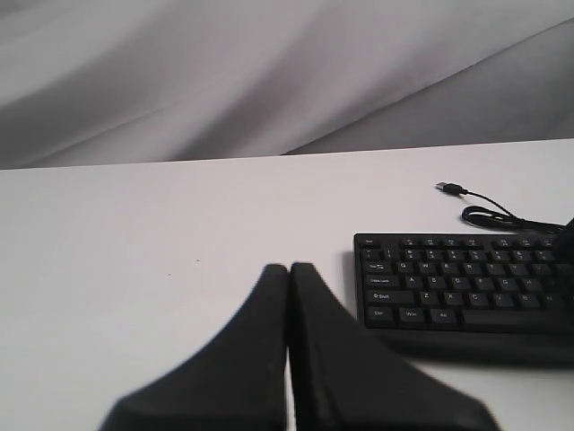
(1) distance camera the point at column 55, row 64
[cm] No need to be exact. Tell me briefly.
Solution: Approximately 68 cm.
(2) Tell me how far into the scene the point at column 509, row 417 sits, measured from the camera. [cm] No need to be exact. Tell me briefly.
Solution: The camera is 30 cm from the point at column 509, row 417.
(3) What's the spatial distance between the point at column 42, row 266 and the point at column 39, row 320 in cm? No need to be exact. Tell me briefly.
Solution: It's about 8 cm.
